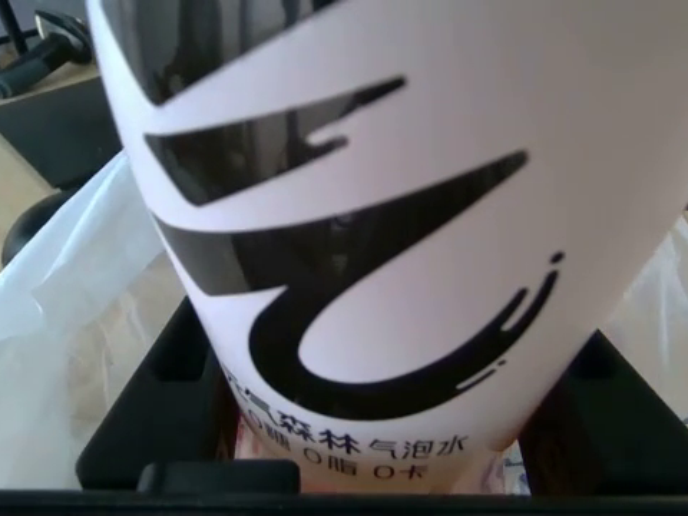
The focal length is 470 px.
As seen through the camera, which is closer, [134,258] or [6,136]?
[134,258]

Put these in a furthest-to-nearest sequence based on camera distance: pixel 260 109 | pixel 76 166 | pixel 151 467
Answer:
pixel 76 166
pixel 151 467
pixel 260 109

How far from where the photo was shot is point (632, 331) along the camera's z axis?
0.226 metres

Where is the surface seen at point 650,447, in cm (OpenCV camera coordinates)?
(4.6, 2.8, 7.0)

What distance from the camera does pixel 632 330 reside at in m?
0.227

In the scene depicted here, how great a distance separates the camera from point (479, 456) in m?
0.081

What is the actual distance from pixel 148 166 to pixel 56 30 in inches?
26.91

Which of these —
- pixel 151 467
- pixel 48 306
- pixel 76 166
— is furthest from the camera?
pixel 76 166

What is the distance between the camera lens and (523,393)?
0.072 meters

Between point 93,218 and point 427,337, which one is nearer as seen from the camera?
point 427,337

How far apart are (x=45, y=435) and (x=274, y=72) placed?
17.8 centimetres

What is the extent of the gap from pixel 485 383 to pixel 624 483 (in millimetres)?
24

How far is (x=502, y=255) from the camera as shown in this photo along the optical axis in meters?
0.051

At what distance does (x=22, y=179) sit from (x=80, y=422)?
0.901 feet

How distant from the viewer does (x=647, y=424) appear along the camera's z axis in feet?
0.241

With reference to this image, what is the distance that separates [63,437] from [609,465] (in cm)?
17.9

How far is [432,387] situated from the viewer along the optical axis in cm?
6.4

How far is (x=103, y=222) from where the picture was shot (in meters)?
0.178

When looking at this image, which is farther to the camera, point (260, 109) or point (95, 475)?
point (95, 475)

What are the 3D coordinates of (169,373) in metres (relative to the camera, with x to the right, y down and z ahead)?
(-0.031, 0.021, 0.083)

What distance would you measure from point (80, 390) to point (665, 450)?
18.7 centimetres

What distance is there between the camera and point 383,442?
0.235ft

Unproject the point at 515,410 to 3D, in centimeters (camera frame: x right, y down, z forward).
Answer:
(2.7, 2.4, 7.5)
